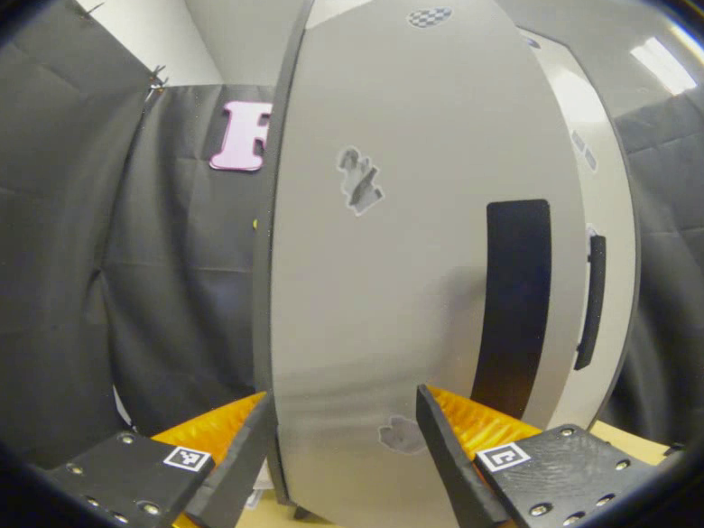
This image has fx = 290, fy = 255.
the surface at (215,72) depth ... 2.089 m
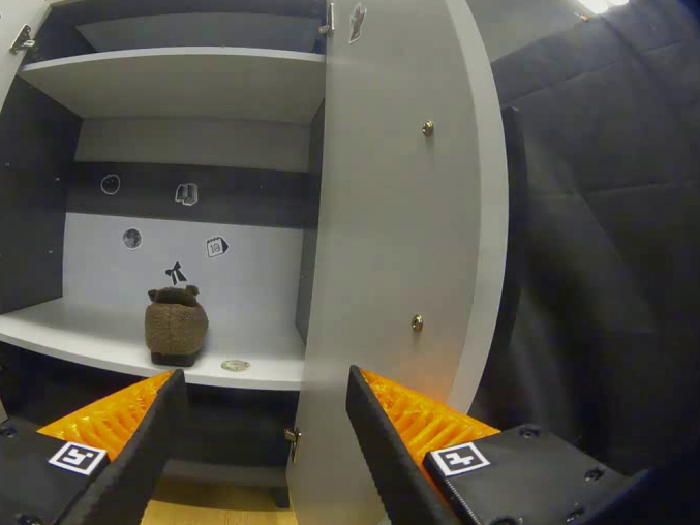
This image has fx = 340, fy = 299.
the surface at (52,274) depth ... 0.463 m
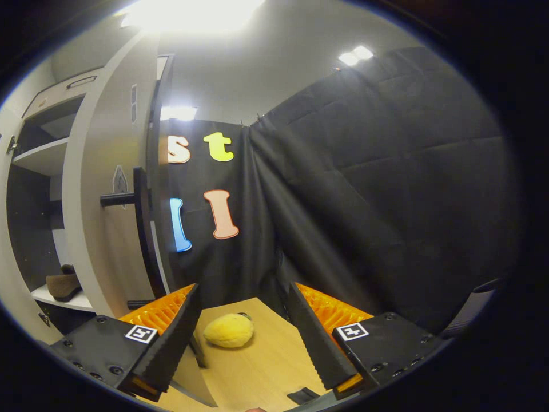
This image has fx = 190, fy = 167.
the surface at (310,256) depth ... 0.811 m
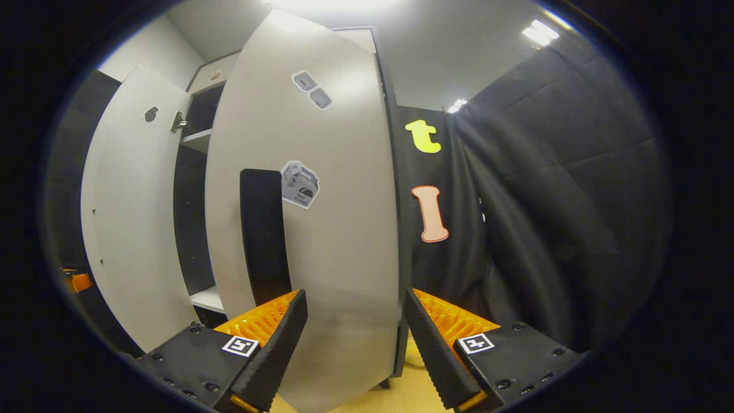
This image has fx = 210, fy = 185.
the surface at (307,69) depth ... 0.285 m
